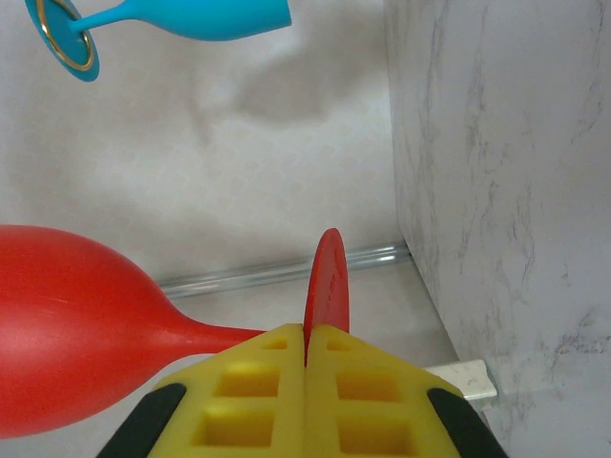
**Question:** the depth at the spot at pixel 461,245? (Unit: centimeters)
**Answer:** 41.8cm

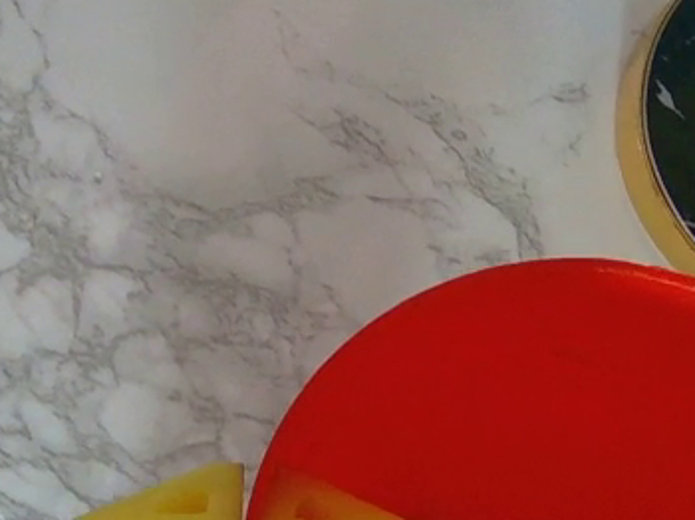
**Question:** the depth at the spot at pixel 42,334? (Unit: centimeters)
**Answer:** 27.8cm

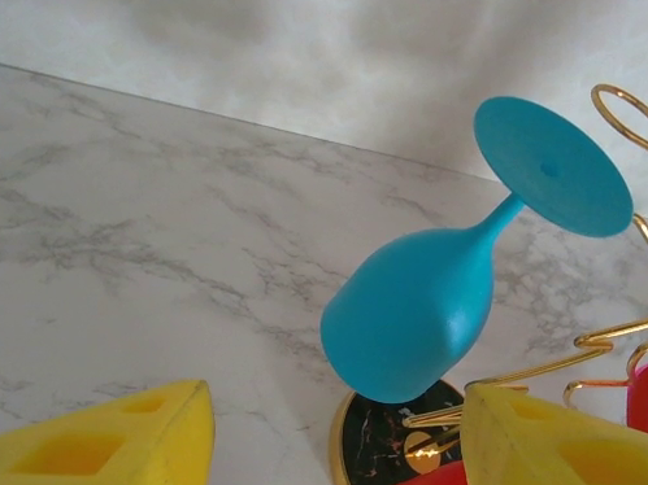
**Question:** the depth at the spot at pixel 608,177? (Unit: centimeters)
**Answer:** 21.2cm

